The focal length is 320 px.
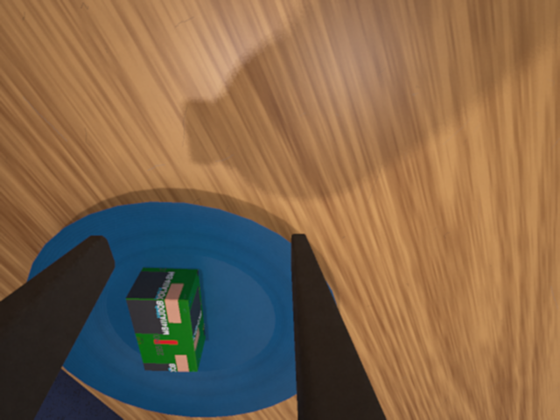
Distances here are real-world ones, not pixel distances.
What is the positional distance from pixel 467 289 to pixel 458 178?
10.4 centimetres

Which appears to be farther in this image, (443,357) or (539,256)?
(443,357)

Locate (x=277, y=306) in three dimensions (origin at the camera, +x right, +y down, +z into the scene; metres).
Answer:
(-0.002, 0.079, 0.265)

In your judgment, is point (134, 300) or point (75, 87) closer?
point (75, 87)

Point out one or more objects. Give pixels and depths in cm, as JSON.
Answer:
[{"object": "plate", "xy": [230, 309], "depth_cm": 26.8}, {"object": "box", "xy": [168, 318], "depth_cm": 22.6}]

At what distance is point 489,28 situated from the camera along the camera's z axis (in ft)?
0.56

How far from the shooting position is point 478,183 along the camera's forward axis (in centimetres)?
21.6

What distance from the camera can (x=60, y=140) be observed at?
0.658 feet

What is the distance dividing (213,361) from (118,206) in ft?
0.59

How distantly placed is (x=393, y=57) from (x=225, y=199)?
5.24 inches

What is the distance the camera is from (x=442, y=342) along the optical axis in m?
0.29

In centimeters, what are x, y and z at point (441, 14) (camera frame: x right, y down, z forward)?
(8.4, -10.2, 16.8)

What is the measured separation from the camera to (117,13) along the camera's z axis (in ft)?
0.55

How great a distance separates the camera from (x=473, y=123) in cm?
19.6

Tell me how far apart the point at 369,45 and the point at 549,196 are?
0.16 metres

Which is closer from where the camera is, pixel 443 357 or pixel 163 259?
pixel 163 259

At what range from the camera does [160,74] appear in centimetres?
18.2

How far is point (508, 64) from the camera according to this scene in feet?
0.59
